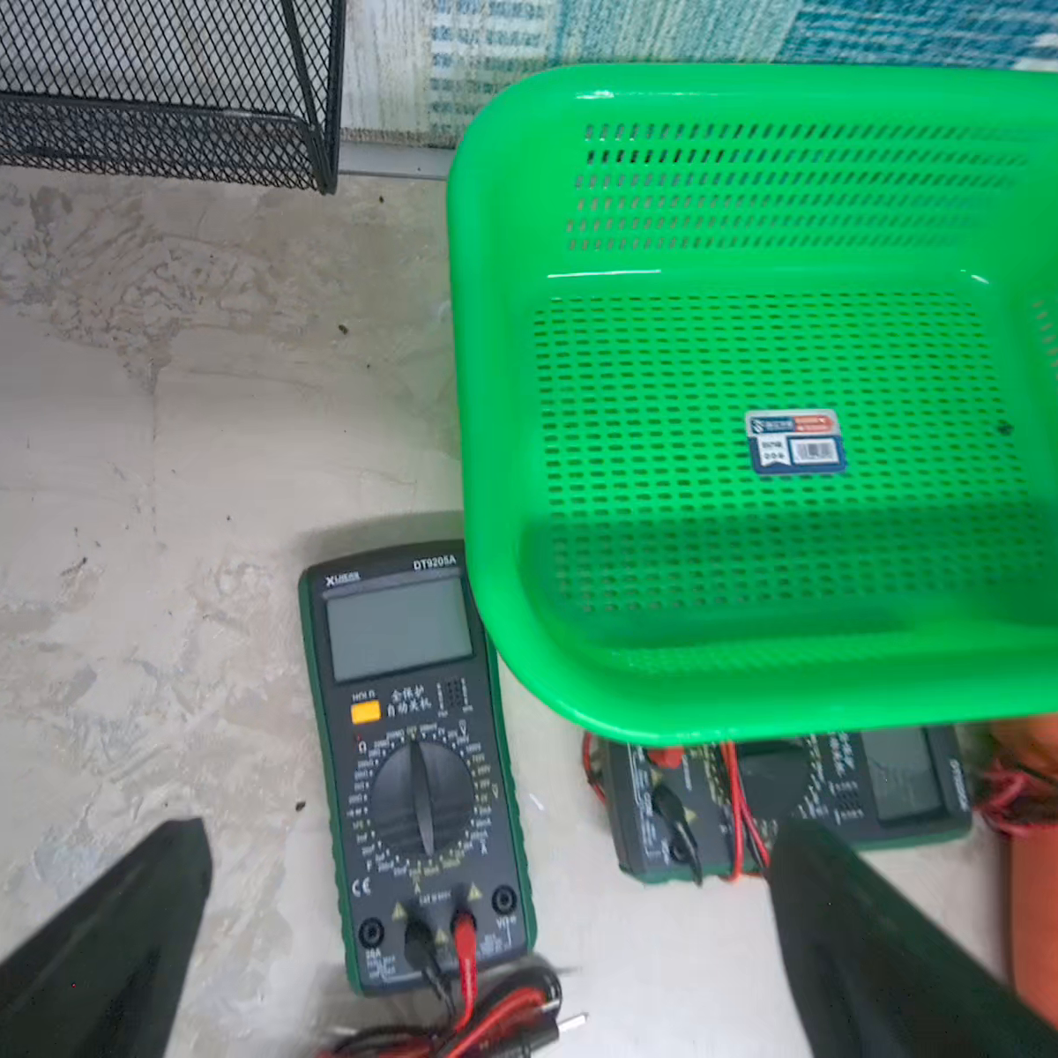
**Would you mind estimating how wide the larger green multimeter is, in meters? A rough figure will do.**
0.08

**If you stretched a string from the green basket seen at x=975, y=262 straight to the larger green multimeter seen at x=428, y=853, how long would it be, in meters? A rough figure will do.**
0.43

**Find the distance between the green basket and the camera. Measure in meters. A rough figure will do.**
0.35

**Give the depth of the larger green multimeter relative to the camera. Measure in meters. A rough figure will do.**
0.25

